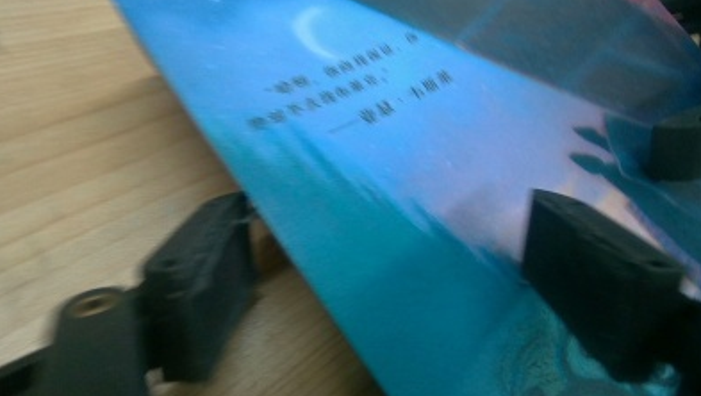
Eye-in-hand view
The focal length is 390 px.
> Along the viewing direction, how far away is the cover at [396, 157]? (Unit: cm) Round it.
11 cm
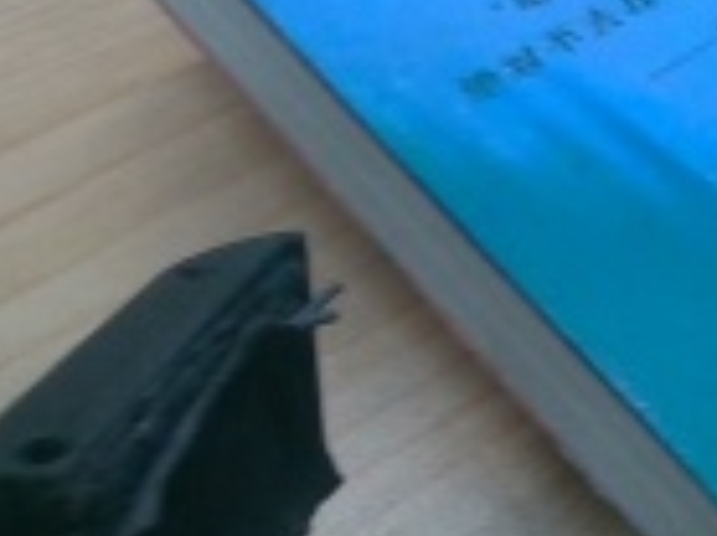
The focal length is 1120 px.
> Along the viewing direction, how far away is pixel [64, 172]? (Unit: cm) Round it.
17 cm
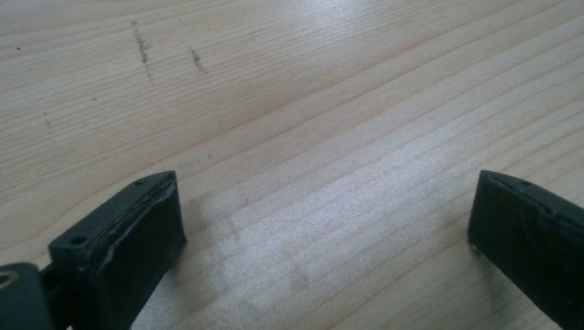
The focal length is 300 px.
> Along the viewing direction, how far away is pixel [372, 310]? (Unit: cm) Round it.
9 cm
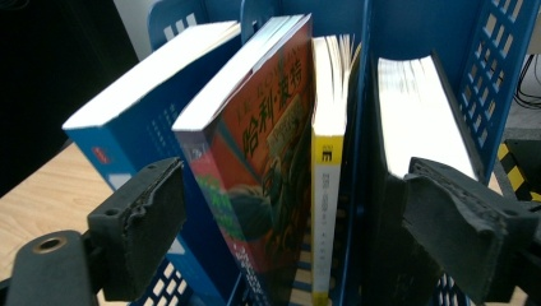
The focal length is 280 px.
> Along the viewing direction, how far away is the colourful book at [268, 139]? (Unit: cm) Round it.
19 cm
